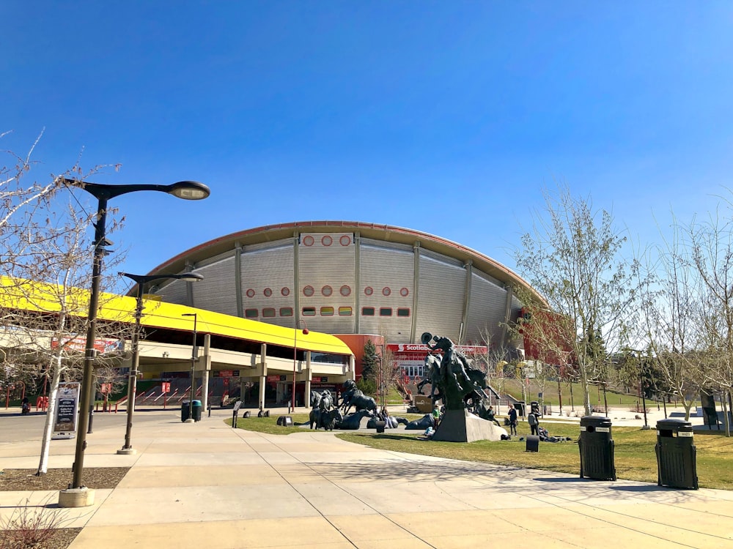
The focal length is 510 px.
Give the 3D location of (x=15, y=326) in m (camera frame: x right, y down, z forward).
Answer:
(-6.11, 0.91, 8.86)

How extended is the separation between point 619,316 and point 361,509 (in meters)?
12.7

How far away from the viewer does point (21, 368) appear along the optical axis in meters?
14.6

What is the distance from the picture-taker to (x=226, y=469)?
12.1 meters

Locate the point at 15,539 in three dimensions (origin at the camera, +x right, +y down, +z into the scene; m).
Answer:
(-3.81, 2.87, 5.52)

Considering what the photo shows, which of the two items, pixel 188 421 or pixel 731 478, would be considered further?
pixel 188 421

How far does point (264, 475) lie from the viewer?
11195mm

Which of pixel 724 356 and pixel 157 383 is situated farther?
pixel 157 383

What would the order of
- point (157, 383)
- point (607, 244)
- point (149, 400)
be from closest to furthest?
point (607, 244)
point (149, 400)
point (157, 383)

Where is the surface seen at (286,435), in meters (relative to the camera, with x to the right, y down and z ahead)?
(-3.50, 7.10, 22.39)

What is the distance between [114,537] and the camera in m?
6.25

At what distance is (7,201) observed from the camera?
6.56m

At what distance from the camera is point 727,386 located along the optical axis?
1440cm

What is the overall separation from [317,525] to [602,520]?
160 inches

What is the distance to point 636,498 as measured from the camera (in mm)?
9016

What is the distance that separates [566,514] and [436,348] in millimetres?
14902

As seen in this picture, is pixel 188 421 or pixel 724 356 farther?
pixel 188 421

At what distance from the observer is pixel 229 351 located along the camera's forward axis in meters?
51.8

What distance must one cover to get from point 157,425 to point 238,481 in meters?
19.2

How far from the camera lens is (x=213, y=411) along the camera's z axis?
49594 mm

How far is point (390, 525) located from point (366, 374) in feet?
230

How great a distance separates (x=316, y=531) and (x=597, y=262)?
1403 cm

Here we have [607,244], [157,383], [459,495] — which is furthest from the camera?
[157,383]
